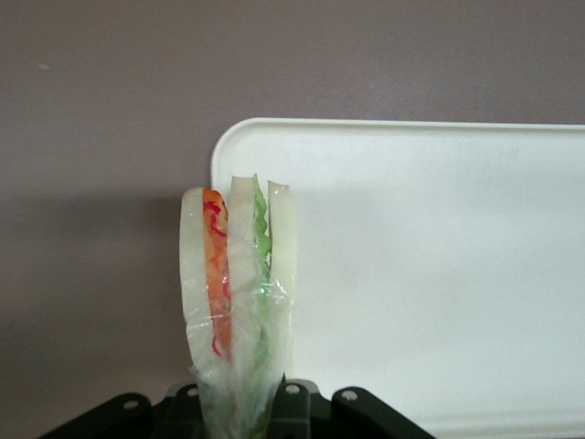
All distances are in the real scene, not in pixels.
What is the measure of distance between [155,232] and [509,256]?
0.939ft

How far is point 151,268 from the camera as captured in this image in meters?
0.270

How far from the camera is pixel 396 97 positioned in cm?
26.7

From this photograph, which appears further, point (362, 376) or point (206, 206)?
point (362, 376)

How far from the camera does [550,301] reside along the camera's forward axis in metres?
0.304

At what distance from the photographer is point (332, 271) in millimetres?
281

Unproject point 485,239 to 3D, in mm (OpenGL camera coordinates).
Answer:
(157, -12, -290)

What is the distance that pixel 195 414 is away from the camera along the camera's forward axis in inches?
4.30

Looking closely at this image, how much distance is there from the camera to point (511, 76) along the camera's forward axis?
0.273 metres

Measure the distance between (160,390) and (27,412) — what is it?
0.102 metres

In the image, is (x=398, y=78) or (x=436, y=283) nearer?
(x=398, y=78)

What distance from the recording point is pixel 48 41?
241 mm

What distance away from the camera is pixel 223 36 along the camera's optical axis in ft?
0.819

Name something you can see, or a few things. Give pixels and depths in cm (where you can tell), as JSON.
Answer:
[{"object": "tray", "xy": [439, 275], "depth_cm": 29.1}, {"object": "clear-wrapped sandwich", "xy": [239, 284]}]

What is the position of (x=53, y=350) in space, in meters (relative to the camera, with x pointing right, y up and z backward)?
(-0.187, -0.098, -0.273)

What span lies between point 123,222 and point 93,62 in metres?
0.113

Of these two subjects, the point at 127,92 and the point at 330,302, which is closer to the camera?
the point at 127,92

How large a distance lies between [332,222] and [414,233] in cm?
6.8
